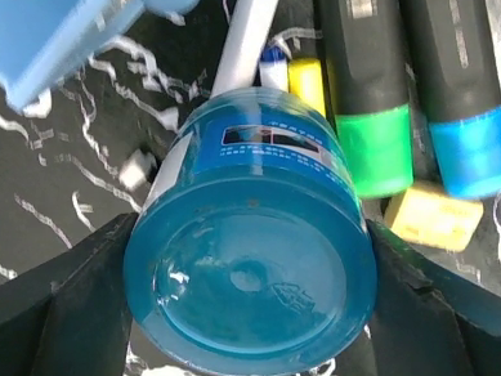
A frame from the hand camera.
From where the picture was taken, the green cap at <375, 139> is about 18 centimetres away.
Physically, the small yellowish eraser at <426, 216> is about 4 centimetres in length.
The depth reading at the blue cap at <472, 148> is 18 centimetres.
